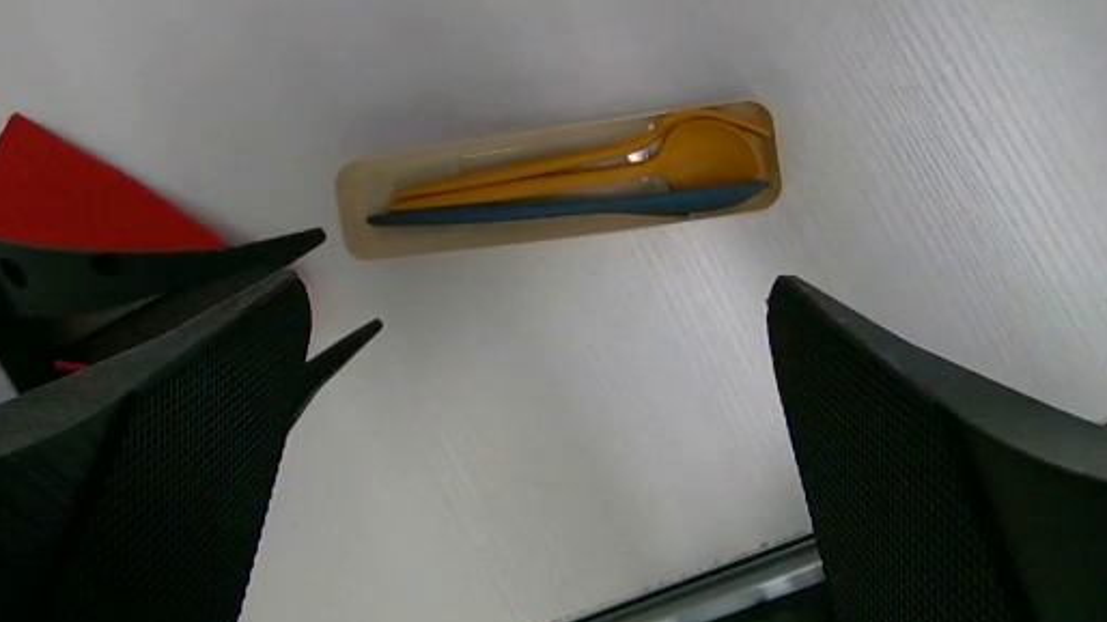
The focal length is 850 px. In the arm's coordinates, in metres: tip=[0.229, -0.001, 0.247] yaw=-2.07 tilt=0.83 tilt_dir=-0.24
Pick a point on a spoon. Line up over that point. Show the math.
Spoon: at (705, 151)
Where the gripper would land: (679, 191)
Error right in the image ≈ 0.010 m
Error up in the image ≈ 0.017 m
Image right, in the arm's axes = (cos(yaw), sin(yaw)) = (cos(-2.07), sin(-2.07)) = (-0.479, -0.878)
Image up, in the arm's axes = (-sin(yaw), cos(yaw)) = (0.878, -0.479)
Move = error right × image right + error up × image up = 0.010 × (-0.479, -0.878) + 0.017 × (0.878, -0.479) = (0.010, -0.017) m
Target = tip + move = (0.229, -0.001) + (0.010, -0.017) = (0.239, -0.018) m
Distance to move = √(0.010² + (-0.017)²) = 0.01972 m
Lined up already (within 0.02 m)? 0.01972 < 0.02, so yes
